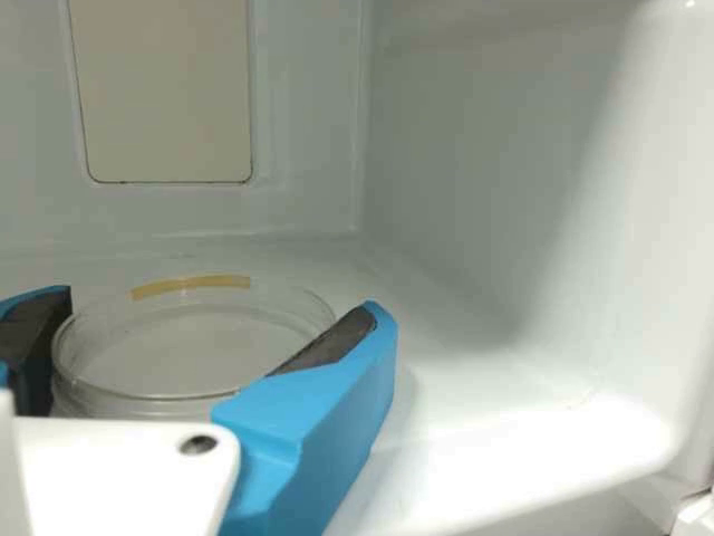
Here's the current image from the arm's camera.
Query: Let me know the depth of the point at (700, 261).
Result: around 14 cm
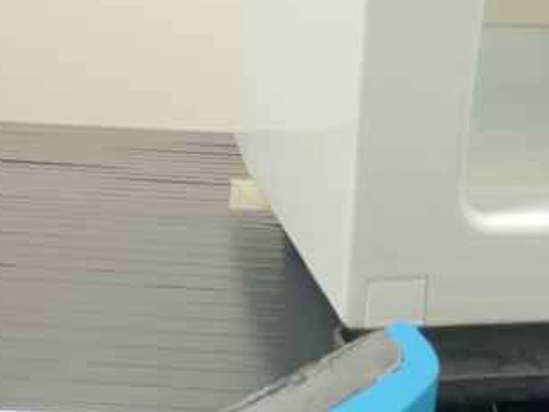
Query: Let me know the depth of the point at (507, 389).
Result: around 24 cm
